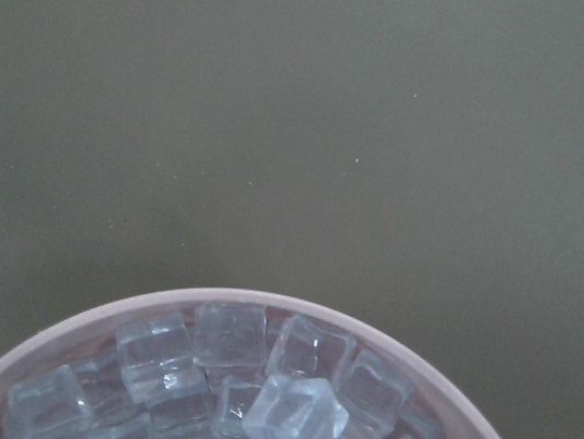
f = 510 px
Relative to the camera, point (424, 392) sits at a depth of 175 millimeters.
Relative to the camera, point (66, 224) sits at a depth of 241 millimeters.
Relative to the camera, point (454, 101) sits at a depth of 239 millimeters.
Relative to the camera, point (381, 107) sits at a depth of 240 millimeters.
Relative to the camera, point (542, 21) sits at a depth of 240 millimeters.
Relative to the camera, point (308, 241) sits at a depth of 239 millimeters.
